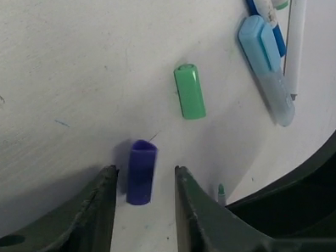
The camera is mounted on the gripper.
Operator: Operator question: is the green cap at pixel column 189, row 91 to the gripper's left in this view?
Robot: No
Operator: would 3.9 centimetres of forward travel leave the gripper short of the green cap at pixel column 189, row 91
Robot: Yes
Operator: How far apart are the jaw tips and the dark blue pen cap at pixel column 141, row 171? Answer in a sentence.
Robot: From the end effector fingertips to the dark blue pen cap at pixel column 141, row 171 it is 0.008 metres.
